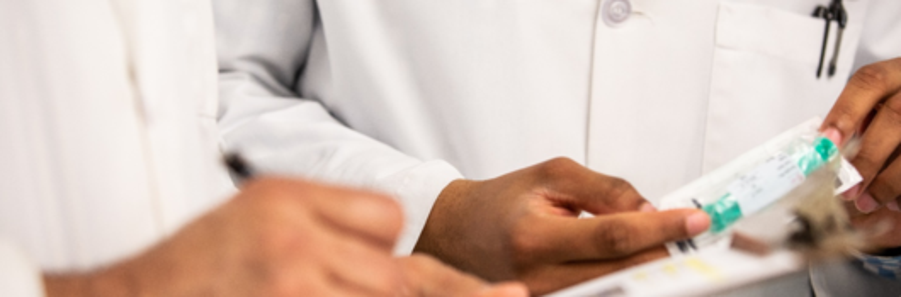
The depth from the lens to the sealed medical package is 62 centimetres.
